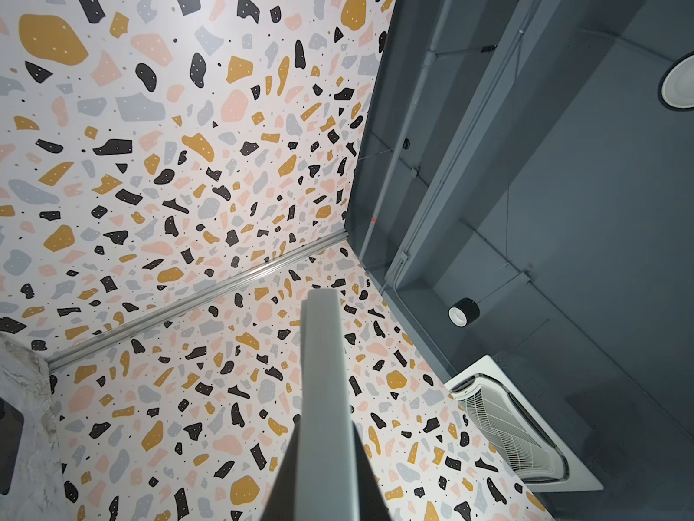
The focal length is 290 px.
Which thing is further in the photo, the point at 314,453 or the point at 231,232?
the point at 231,232

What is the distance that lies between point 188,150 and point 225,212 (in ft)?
0.61

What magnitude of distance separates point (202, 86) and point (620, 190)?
2475mm

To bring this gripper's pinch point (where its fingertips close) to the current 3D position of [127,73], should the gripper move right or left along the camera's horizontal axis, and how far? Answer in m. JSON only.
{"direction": "left", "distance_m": 0.330}

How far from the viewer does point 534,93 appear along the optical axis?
2182 mm

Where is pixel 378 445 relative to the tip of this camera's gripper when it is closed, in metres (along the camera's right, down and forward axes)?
(0.092, 0.420, 0.700)

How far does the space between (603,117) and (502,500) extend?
2.17 m

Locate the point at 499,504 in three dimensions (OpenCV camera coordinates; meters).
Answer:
(0.395, 0.594, 0.770)

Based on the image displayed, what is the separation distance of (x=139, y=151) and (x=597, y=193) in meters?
2.59

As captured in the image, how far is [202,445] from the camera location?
679 mm

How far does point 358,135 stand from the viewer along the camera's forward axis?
0.86 m

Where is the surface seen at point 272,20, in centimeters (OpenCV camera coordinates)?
(-13.4, -39.1, 51.9)

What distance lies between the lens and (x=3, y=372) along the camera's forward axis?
1.610 feet

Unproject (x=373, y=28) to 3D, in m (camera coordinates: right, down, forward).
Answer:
(0.052, -0.467, 0.661)

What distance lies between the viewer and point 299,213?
0.91m

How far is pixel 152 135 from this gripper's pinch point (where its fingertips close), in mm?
605

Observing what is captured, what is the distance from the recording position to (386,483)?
0.74 metres

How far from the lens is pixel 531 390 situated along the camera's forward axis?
225.9 centimetres

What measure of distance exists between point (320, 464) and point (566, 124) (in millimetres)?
2665

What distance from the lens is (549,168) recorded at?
7.495 feet

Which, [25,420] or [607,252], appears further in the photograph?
[607,252]

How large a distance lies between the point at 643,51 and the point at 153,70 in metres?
2.42

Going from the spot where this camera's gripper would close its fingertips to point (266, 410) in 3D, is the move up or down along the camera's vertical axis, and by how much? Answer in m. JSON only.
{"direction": "down", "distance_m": 0.328}

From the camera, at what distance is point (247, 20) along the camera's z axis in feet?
1.63

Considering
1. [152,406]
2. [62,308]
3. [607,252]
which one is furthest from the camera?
[607,252]

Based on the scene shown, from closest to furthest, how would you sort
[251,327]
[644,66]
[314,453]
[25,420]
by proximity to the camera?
[314,453] < [25,420] < [251,327] < [644,66]

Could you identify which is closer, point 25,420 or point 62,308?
point 25,420
